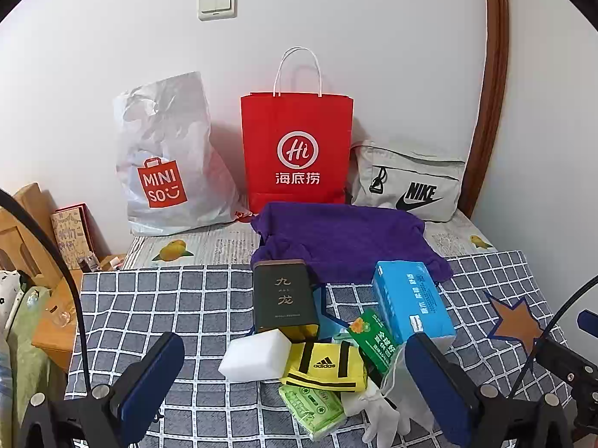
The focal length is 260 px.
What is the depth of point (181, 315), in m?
0.382
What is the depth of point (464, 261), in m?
0.492
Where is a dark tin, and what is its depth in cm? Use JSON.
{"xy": [285, 296], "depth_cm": 34.4}
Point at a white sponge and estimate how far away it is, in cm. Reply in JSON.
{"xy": [255, 355], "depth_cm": 27.4}
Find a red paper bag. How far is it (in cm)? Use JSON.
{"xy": [297, 150], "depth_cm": 52.3}
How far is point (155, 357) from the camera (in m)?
0.082
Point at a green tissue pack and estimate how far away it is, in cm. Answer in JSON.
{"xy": [312, 410], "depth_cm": 26.0}
